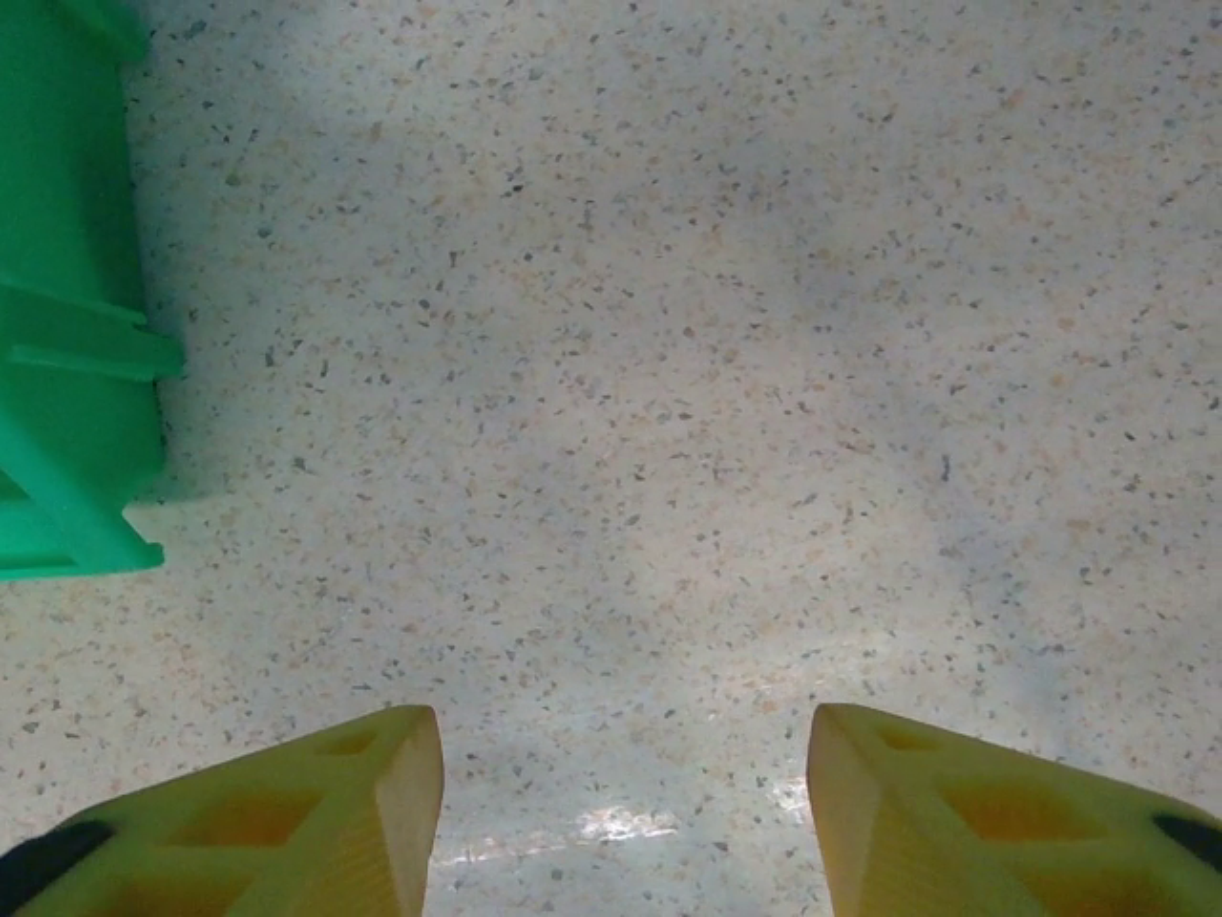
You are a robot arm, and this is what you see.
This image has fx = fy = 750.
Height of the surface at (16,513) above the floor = 4 centimeters
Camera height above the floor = 22 centimeters
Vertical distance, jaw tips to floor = 13 centimeters
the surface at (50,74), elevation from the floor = 4 centimeters
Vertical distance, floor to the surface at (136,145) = 0 centimeters
